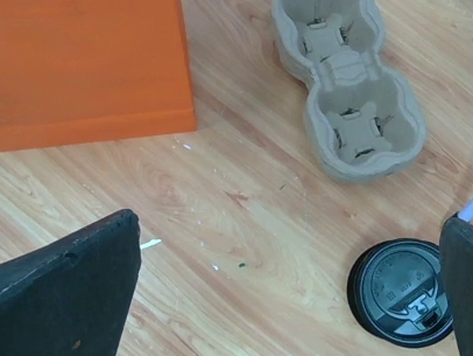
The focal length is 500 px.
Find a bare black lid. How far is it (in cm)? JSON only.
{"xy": [402, 293], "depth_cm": 43.8}
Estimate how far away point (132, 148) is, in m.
0.50
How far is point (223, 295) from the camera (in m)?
0.47
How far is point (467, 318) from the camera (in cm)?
12.0
